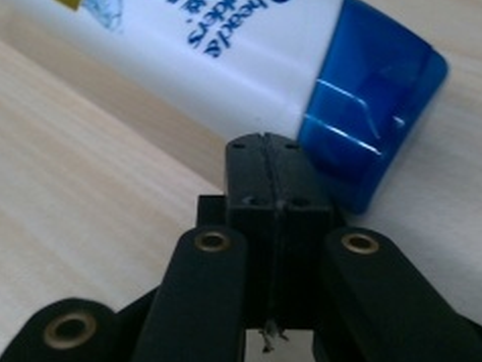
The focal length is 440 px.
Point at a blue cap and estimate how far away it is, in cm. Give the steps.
Location: (383, 72)
Endpoints: (315, 81), (406, 136)
Size in the image = sqrt((406 - 315)^2 + (136 - 81)^2) = 106 px
Actual size ≈ 2.5 cm
Distance from the camera = focal length * actual size / size in the image = 440 * 2.5 / 106 = 10.4 cm
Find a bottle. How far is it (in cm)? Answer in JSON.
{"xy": [273, 57], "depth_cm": 11.3}
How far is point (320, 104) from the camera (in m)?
0.110
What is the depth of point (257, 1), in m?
0.117
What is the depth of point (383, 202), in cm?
12.2
